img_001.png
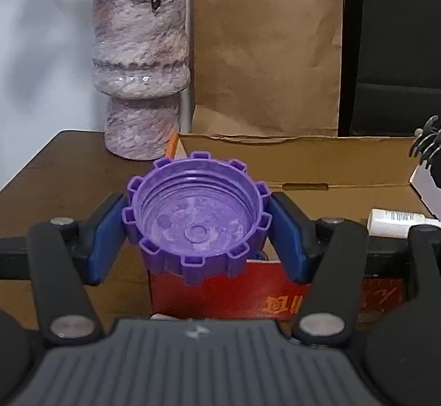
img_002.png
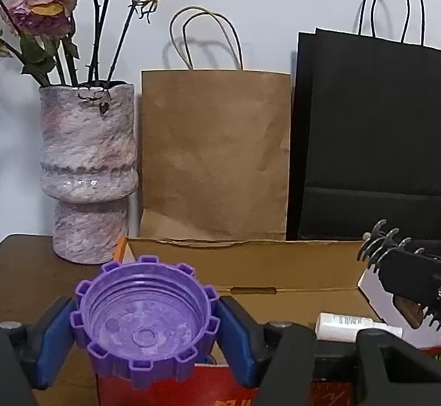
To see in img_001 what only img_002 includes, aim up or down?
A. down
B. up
B
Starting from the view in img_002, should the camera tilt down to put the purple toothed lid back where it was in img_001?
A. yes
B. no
A
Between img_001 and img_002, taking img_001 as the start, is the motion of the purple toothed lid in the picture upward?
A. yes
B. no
B
